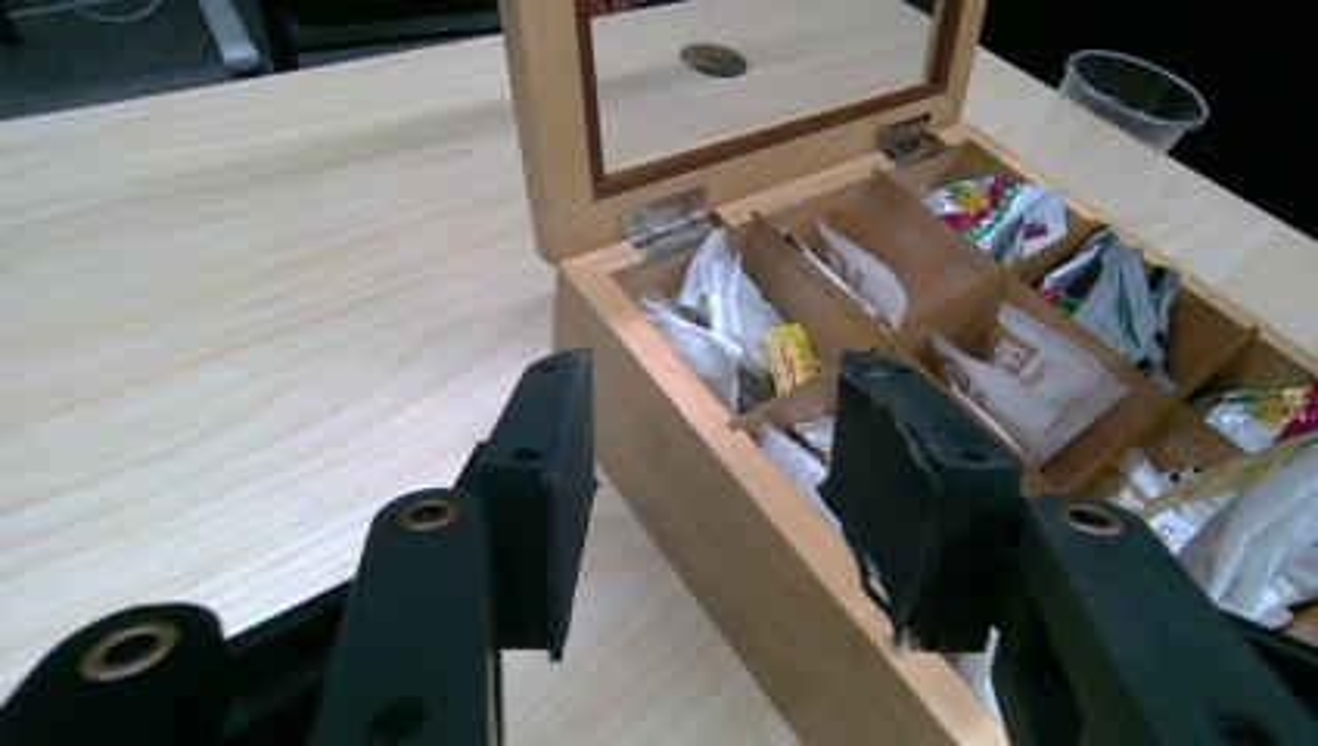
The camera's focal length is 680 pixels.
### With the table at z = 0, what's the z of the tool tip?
~14 cm

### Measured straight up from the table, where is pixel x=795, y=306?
~6 cm

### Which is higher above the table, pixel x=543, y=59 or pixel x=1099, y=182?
Pixel x=543, y=59

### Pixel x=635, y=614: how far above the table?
~0 cm

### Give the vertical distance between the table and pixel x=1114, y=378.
~7 cm

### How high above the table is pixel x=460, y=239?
~0 cm

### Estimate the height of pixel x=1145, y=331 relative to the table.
~8 cm

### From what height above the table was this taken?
~23 cm

